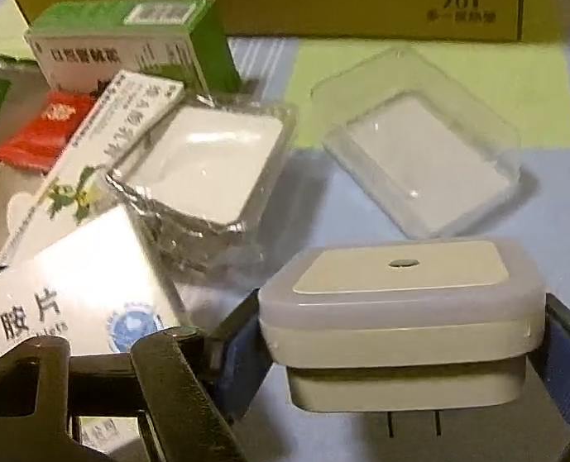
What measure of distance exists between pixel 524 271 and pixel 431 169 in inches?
6.28

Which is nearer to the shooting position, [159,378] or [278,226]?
[159,378]

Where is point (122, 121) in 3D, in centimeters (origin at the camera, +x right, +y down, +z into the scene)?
(-8.0, -5.0, 29.0)

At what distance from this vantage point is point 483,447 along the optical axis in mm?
191

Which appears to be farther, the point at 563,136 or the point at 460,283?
the point at 563,136

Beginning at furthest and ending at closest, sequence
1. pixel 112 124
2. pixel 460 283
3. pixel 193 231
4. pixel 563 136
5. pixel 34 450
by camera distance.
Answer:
pixel 112 124 → pixel 563 136 → pixel 193 231 → pixel 460 283 → pixel 34 450

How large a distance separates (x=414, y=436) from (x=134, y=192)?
5.46 inches

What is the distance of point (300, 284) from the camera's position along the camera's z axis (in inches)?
4.72

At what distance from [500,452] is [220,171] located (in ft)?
0.484

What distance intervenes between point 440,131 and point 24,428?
24.4 centimetres

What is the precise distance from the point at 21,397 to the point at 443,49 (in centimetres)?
28.5

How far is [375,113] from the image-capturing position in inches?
11.57

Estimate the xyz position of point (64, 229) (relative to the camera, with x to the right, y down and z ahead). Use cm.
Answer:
(-9.5, 0.1, 25.6)

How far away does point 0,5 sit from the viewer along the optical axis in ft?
1.540

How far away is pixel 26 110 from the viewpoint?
1.071 feet

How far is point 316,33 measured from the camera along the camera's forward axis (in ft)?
1.103

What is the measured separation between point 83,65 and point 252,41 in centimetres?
10.0

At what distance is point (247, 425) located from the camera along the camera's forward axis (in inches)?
8.55

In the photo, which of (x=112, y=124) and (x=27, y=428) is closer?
(x=27, y=428)

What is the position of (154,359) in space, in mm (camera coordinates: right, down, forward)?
(-21, 20, 94)

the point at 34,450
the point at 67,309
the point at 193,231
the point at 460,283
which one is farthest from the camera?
the point at 193,231

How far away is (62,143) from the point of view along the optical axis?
11.71 inches

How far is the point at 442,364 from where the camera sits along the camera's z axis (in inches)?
4.45
